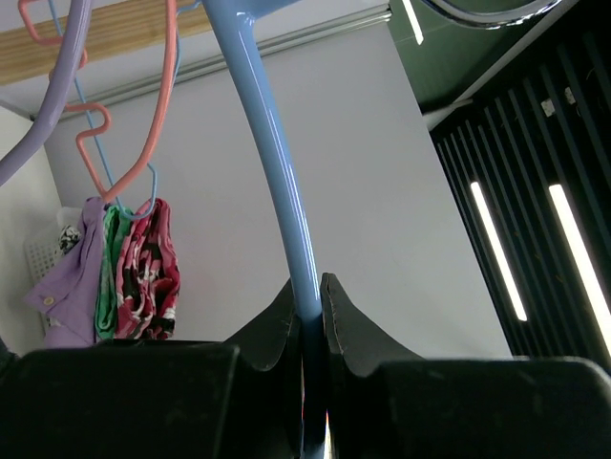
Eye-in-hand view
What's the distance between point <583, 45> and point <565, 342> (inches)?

About 74.1 inches.

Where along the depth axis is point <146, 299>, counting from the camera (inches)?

About 26.1 inches.

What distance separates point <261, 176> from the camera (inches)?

About 37.7 inches.

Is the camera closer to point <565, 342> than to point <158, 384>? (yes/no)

No.

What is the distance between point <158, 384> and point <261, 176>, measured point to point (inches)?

About 37.2 inches.

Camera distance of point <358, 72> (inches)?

About 38.3 inches.

